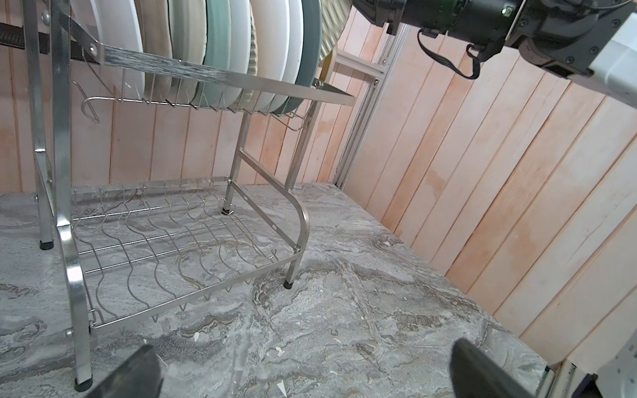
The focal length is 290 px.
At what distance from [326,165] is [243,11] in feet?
2.533

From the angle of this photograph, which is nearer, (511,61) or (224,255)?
(224,255)

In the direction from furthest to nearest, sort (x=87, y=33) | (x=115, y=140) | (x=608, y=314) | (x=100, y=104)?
(x=608, y=314) > (x=115, y=140) > (x=100, y=104) > (x=87, y=33)

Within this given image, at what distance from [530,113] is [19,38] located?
0.935 m

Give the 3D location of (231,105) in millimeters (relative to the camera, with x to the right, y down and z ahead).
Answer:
(-104, -103, 340)

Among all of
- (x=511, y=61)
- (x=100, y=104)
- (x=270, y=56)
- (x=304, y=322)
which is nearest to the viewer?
(x=270, y=56)

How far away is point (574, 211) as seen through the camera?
0.660 metres

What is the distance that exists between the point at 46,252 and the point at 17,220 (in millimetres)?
89

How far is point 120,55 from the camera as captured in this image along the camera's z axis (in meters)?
0.185

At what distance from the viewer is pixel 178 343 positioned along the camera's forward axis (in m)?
0.381

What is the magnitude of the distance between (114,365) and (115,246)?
0.198 meters

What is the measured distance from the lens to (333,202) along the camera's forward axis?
91.1 cm

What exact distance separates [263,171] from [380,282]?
1.128 ft

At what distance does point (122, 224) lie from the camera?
514 mm

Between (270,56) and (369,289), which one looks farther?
(369,289)

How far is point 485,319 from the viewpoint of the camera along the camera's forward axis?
68.6cm

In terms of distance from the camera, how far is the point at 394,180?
37.18 inches

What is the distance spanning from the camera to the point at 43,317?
0.344 m

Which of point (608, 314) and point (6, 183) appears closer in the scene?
point (6, 183)

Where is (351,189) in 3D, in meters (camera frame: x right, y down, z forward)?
(0.113, -0.033, 1.060)

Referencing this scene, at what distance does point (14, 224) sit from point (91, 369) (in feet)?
0.988

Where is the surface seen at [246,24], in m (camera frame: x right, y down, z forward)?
(-0.066, -0.148, 0.258)

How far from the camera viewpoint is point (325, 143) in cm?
96.4
